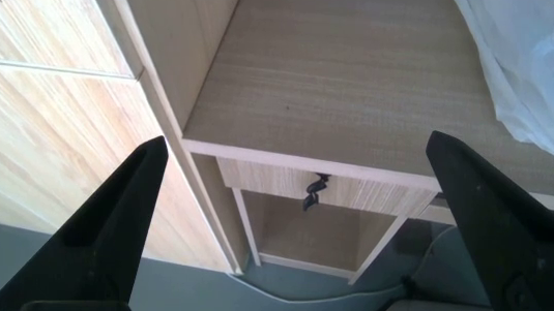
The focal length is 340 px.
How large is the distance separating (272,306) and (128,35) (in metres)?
0.84

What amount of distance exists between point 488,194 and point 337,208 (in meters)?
0.86

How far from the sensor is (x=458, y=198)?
11.2 cm

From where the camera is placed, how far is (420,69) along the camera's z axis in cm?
44.7

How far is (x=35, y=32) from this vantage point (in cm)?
26.4

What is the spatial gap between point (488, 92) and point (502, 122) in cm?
6.1

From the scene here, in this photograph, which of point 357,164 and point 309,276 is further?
point 309,276

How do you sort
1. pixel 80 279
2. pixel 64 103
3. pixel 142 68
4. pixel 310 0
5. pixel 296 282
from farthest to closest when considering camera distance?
pixel 296 282 → pixel 310 0 → pixel 64 103 → pixel 142 68 → pixel 80 279

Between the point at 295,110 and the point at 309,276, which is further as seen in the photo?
the point at 309,276

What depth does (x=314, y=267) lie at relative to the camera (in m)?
0.89

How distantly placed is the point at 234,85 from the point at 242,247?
541mm

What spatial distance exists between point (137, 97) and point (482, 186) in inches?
11.61

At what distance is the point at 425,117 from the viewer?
1.329 feet

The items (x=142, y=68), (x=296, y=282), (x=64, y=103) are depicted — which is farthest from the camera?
(x=296, y=282)

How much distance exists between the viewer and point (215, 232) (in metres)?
0.64

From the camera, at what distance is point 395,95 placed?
0.42 m

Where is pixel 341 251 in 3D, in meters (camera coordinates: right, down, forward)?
(0.167, 0.253, 0.890)

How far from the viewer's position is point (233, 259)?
825mm

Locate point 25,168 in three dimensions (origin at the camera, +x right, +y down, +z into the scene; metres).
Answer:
(-0.393, 0.021, 0.508)

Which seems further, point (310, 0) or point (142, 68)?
point (310, 0)

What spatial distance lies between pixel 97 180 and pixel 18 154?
0.11m

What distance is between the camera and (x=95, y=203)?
3.50 inches

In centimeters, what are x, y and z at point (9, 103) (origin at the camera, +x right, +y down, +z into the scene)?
(-29.4, -5.7, 35.7)
